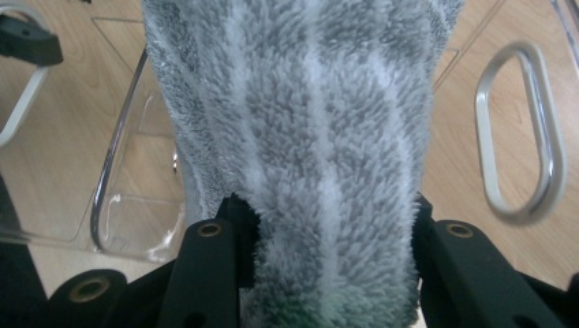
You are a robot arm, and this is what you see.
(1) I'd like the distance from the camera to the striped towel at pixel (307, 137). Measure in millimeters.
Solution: Somewhere near 70 millimeters.
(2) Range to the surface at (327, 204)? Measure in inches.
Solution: Looks like 2.8 inches.
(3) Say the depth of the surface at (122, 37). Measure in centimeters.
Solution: 29.7 centimeters, roughly.
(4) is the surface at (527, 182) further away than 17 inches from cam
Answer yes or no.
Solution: No.
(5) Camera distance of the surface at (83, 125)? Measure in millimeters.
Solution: I'd estimate 261 millimeters.
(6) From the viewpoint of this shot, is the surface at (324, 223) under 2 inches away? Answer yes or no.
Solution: No.
